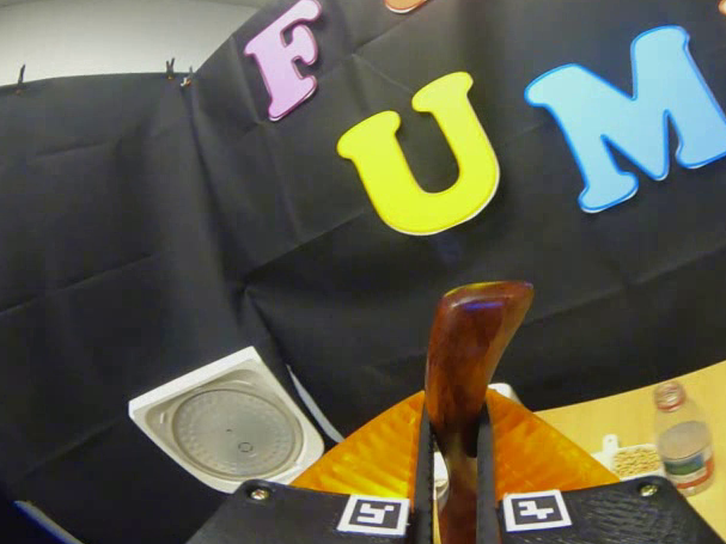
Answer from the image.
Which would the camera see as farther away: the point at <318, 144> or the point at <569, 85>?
the point at <318, 144>
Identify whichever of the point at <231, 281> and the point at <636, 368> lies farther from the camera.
the point at <231, 281>
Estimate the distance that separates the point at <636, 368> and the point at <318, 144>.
89.5 cm
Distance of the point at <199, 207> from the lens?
125.6 cm
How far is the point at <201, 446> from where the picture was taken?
46.3 cm
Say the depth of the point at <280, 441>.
52.1 cm
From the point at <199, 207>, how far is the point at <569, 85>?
120.0 cm
